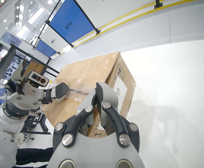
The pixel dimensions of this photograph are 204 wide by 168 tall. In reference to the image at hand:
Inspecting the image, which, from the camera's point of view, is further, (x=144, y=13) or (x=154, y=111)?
(x=144, y=13)

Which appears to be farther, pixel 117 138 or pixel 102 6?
pixel 102 6

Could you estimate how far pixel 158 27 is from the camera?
106.4 centimetres

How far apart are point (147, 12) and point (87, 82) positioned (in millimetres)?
2021

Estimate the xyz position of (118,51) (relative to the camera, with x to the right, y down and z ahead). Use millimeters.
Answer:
(331, -599, 1372)

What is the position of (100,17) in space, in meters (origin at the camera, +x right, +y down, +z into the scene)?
(0.012, -1.615, 1.771)

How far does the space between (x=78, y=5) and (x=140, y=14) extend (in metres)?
1.342

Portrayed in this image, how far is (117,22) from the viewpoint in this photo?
5.715 feet

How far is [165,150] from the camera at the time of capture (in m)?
0.177

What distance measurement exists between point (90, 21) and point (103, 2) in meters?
0.531

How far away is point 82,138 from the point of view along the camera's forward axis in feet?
0.200

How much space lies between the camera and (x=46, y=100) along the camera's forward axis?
0.692ft

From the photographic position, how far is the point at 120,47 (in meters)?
1.384

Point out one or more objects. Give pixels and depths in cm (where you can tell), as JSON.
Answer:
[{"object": "white label", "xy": [120, 85], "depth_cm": 21.8}, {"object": "clear tape", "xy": [83, 84]}]

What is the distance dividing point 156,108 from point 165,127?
53mm

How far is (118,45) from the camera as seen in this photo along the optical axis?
142.9 cm

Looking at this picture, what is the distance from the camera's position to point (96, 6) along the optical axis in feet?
5.146

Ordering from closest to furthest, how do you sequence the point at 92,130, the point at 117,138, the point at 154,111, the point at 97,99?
1. the point at 117,138
2. the point at 97,99
3. the point at 92,130
4. the point at 154,111
